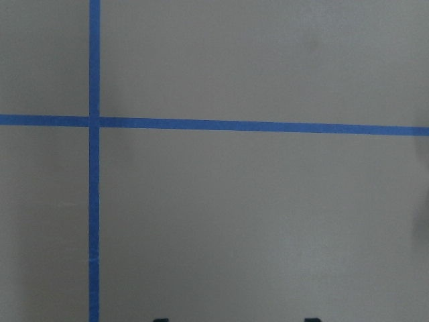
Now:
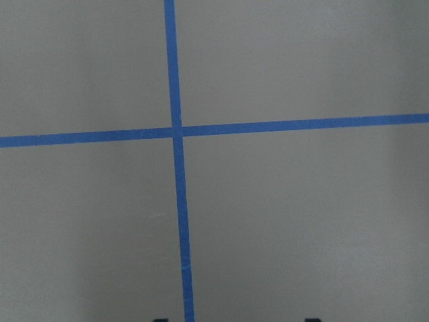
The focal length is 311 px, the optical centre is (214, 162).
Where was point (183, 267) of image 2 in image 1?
[90, 260]
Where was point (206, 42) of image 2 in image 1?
[130, 34]
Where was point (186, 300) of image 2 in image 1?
[91, 293]
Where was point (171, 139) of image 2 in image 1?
[87, 128]
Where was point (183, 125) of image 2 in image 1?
[101, 115]
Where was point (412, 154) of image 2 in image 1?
[330, 164]
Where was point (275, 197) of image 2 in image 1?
[190, 195]
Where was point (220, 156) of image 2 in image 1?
[137, 150]
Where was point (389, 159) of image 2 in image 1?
[307, 167]
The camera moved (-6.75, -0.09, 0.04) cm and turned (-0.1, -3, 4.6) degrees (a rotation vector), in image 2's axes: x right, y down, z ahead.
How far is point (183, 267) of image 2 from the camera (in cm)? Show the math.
Match in image 1: (90, 260)
Lens distortion: small
Corrected for the turn = (90, 260) rotated by (0.1, 3, -4.6) degrees = (117, 266)
Disparity in x = 117 - 183 = -66 px
Pixels from centre = 117 - 214 = -97 px
Depth = (focal length × move right - pixels from centre × move ahead) / disparity = (311 × (-6.75) - (-97) × 0.04) / (-66) = (-2099.25 - (-3.88)) / (-66) = -2095.37 / (-66) = 31.7 cm
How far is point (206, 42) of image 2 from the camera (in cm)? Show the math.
Match in image 1: (130, 34)
Lens distortion: small
Corrected for the turn = (130, 34) rotated by (0.1, 3, -4.6) degrees = (137, 42)
Disparity in x = 137 - 206 = -69 px
Pixels from centre = 137 - 214 = -77 px
Depth = (focal length × move right - pixels from centre × move ahead) / disparity = (311 × (-6.75) - (-77) × 0.04) / (-69) = (-2099.25 - (-3.08)) / (-69) = -2096.17 / (-69) = 30.4 cm
